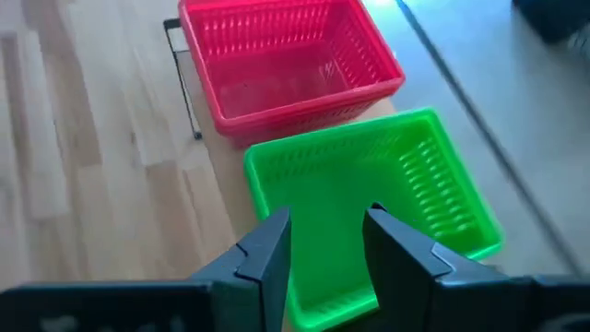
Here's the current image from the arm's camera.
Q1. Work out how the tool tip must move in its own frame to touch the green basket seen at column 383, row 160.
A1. right: 7 cm, down: 4 cm, forward: 18 cm

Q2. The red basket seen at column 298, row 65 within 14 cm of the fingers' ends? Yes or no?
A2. no

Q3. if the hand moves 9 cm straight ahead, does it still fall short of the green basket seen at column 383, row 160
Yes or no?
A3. yes

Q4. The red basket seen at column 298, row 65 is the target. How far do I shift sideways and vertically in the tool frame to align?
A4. left: 1 cm, up: 5 cm

